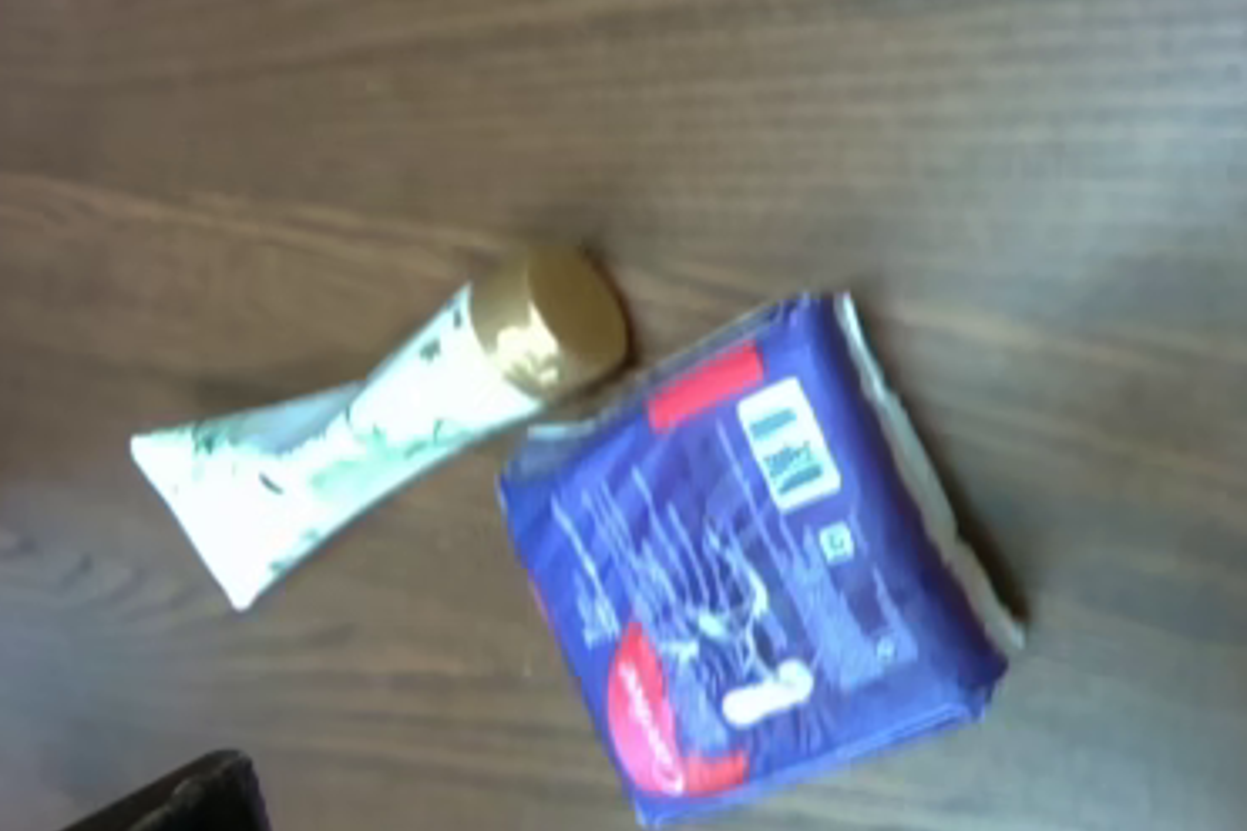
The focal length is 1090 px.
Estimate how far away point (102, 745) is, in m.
0.497
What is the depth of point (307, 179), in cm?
41.7
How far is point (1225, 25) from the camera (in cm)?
30.6
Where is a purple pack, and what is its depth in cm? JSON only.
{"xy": [784, 627], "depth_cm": 31.1}
